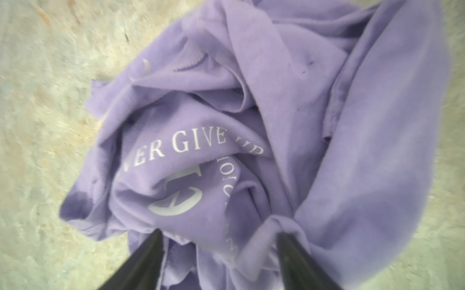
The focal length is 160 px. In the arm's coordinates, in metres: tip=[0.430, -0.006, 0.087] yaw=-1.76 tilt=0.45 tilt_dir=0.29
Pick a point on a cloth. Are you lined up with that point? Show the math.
Cloth: at (270, 116)
Going straight down, the gripper lands at: (217, 237)
Gap right in the image ≈ 0.028 m
Gap up in the image ≈ 0.065 m
Image right, in the arm's axes = (cos(yaw), sin(yaw)) = (cos(-1.76), sin(-1.76)) = (-0.188, -0.982)
Image up, in the arm's axes = (-sin(yaw), cos(yaw)) = (0.982, -0.188)
Move = gap right · image right + gap up · image up = 0.028 · (-0.188, -0.982) + 0.065 · (0.982, -0.188) = (0.059, -0.040) m
Target = tip + move = (0.430, -0.006) + (0.059, -0.040) = (0.489, -0.046) m
Distance to move = √(0.059² + (-0.040)²) = 0.071 m
Lined up (within 0.02 m)? 0.071 ≥ 0.02, so no
